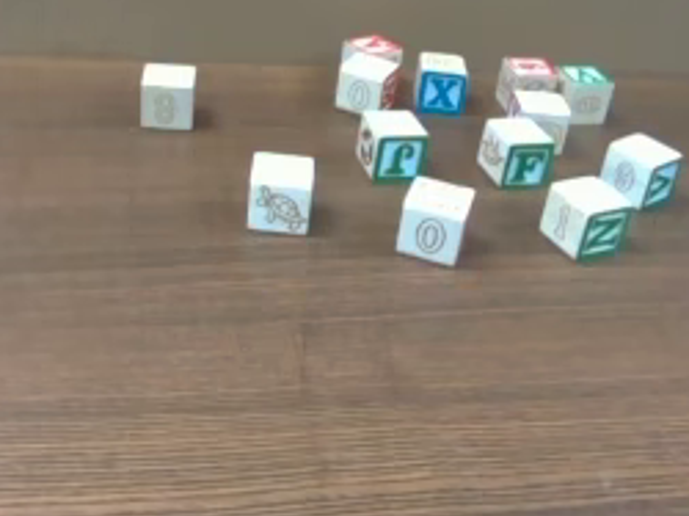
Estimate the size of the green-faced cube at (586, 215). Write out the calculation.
Physical span ≈ 4.3 cm
Opposite edges: (572, 259), (598, 180)
Apparent span = √((598 − 572)² + (259 − 180)²) = 83 px
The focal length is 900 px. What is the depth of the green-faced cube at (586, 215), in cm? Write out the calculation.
Distance from the camera = focal length × physical span ÷ apparent span = 900 × 4.3 ÷ 83 = 46.6 cm
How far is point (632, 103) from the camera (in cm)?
64.1
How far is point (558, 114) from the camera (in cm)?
53.9
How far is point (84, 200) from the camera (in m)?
0.461
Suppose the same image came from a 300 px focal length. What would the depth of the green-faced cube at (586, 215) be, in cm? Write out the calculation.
Distance from the camera = focal length × physical span ÷ apparent span = 300 × 4.3 ÷ 83 = 15.5 cm
